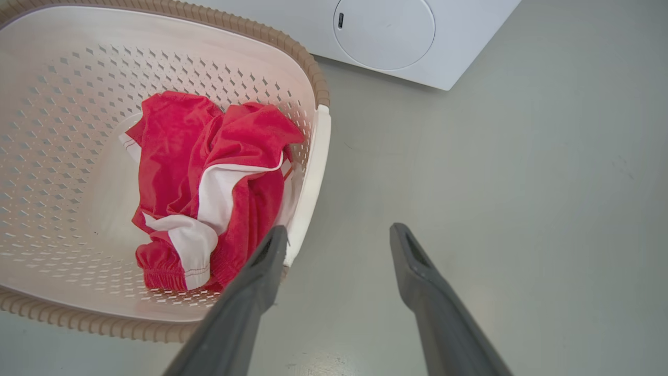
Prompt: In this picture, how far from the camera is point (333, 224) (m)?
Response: Approximately 0.335 m.

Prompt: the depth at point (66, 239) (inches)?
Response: Approximately 10.1 in.

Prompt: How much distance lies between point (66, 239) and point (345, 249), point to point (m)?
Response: Approximately 0.304 m.

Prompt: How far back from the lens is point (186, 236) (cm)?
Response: Looks like 20.1 cm.

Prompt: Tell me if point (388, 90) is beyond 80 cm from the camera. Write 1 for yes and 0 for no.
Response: 0

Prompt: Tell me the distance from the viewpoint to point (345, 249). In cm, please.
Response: Approximately 33.0 cm.

